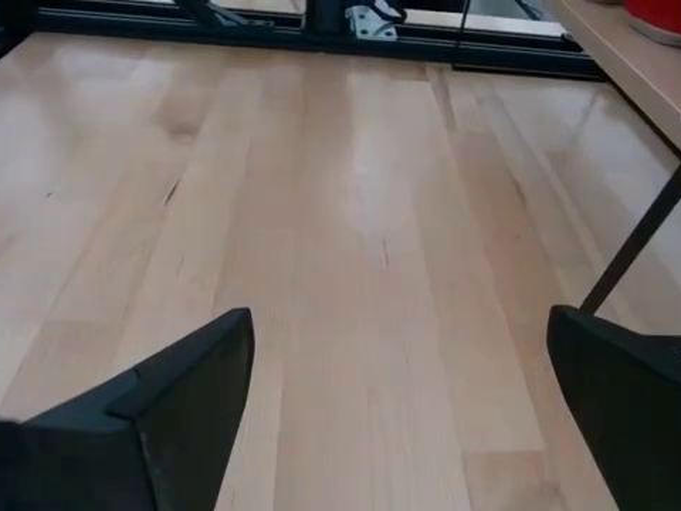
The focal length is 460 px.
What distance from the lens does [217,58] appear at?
1.737 ft

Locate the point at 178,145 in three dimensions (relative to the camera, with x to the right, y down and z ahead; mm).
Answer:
(-140, -95, 405)

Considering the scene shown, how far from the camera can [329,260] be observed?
1.055 feet

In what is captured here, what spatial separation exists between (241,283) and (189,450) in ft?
0.754

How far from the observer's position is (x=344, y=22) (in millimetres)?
553

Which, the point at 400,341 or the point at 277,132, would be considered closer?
the point at 400,341

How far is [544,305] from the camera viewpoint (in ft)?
1.002

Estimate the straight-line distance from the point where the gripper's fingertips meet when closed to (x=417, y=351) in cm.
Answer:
17.3

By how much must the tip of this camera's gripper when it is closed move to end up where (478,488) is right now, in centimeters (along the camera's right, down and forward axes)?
(5.3, 9.5, 11.3)

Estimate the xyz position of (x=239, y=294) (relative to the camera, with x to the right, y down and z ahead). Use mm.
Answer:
(-64, 25, 295)

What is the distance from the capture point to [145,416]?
0.063m

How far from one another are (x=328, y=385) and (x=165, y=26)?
48.7 cm

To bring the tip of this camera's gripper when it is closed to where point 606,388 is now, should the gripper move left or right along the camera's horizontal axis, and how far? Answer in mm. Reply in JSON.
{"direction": "right", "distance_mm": 35}

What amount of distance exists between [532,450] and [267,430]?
138 millimetres

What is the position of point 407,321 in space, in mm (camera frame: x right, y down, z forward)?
(42, 41, 290)

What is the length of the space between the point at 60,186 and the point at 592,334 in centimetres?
38.1

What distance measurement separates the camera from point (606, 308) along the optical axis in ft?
1.005

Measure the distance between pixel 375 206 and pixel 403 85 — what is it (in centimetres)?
22.0

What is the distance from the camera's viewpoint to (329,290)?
0.994 ft

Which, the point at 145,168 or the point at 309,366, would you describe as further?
the point at 145,168

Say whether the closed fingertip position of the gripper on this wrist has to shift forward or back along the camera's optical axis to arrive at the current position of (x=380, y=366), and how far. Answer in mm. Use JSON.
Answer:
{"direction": "forward", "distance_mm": 157}

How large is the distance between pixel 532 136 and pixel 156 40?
1.458ft

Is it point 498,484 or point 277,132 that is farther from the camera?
point 277,132

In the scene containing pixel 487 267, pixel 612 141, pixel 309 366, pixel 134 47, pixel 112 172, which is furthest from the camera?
pixel 134 47

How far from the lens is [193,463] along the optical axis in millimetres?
77

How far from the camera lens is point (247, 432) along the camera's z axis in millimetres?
234

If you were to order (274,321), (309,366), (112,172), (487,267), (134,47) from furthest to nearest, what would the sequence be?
(134,47) → (112,172) → (487,267) → (274,321) → (309,366)
